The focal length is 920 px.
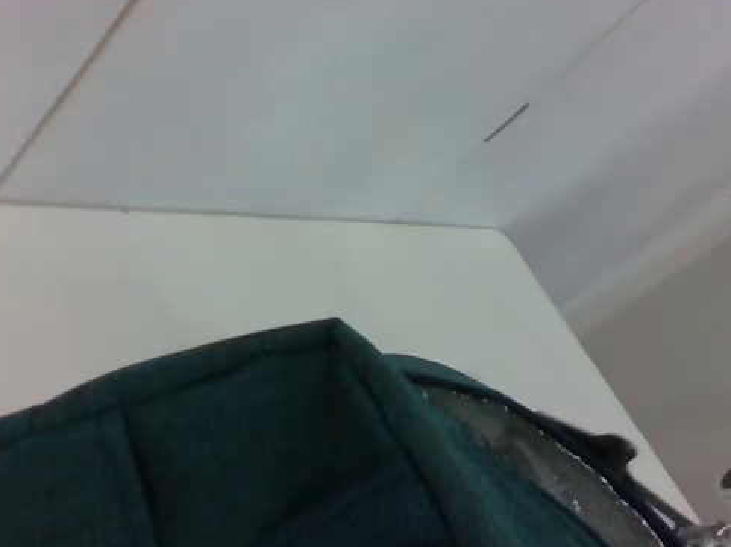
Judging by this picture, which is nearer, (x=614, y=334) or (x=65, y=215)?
(x=65, y=215)

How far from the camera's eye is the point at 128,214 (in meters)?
0.534

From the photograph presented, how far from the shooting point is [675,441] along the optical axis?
1519mm

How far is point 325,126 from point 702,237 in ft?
3.224

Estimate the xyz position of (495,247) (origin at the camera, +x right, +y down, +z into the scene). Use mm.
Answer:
(124, -25, 898)

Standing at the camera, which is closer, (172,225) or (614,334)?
(172,225)

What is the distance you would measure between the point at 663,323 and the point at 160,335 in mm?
1201

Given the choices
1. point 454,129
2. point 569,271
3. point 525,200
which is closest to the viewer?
point 454,129

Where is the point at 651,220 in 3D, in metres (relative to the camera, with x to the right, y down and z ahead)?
(0.349, -0.064, 1.167)

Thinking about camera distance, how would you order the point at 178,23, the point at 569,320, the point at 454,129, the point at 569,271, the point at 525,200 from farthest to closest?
the point at 569,320
the point at 569,271
the point at 525,200
the point at 454,129
the point at 178,23

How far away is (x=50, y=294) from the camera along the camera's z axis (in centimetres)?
45.4

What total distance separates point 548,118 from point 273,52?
1.039 ft

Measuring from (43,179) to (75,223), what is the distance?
3.7cm

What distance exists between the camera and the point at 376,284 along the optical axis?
69.4cm

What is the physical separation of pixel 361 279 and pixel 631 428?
34.7 centimetres

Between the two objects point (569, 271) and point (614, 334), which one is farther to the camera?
point (614, 334)

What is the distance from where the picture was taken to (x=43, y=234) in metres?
0.475

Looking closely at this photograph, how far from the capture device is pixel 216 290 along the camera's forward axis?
0.551 meters

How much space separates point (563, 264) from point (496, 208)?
0.329 m

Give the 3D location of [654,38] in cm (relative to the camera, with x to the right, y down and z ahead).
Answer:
(20.5, -16.8, 68.8)

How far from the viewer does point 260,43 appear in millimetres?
456

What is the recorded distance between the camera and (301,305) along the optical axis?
1.988 feet

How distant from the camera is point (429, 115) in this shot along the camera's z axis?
0.620 meters
